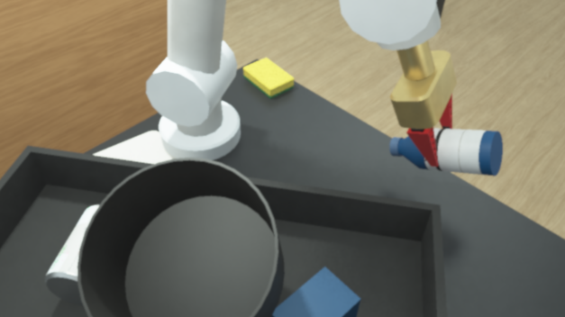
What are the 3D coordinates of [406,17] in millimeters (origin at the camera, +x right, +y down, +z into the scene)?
(136, -153, 524)

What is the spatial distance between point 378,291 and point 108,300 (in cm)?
33.3

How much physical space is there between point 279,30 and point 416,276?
184.1 cm

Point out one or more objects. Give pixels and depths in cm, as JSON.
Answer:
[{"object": "sponge", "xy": [268, 77], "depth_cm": 94.1}, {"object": "pot", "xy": [182, 264], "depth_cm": 59.5}, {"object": "bottle", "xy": [457, 151], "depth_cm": 66.9}]

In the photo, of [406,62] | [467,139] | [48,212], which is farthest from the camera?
[48,212]

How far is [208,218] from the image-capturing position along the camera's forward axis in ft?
2.018

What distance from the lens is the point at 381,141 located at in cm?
85.5

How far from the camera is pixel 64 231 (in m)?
0.711

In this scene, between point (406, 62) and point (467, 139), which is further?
point (467, 139)

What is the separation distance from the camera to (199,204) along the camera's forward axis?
623 millimetres

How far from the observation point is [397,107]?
2.042 feet

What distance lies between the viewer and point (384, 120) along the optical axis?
1.868 m

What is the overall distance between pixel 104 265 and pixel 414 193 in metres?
0.467

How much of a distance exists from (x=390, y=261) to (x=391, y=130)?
3.951 ft

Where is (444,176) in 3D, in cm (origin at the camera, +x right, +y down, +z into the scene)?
(26.7, 3.0, 79.8)

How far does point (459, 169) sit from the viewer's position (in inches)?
26.86

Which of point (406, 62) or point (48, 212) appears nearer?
point (406, 62)

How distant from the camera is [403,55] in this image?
60.2cm
